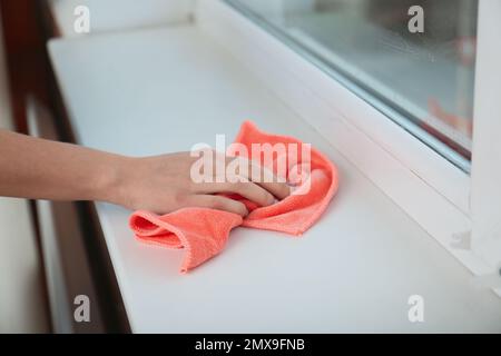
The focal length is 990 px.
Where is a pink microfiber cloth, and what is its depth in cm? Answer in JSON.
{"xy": [219, 224], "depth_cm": 99.4}
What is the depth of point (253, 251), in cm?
98.4
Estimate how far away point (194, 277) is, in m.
0.950
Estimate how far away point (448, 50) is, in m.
1.059
